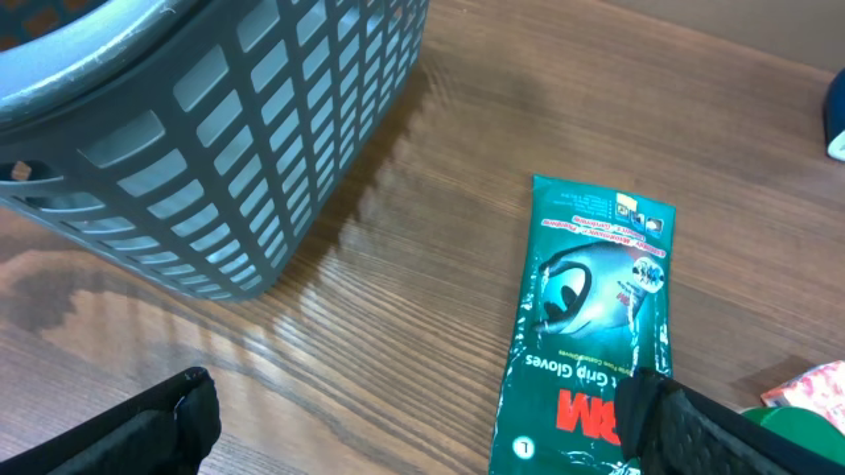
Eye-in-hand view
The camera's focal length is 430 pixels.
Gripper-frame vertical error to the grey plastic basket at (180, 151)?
up by 1.2 inches
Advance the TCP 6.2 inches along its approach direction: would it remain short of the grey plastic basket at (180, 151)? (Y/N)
N
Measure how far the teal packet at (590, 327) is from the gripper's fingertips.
11.7 inches
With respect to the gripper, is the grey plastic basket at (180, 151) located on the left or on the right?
left
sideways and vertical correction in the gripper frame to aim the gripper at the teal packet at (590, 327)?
right by 5.5 inches, then down by 5.9 inches
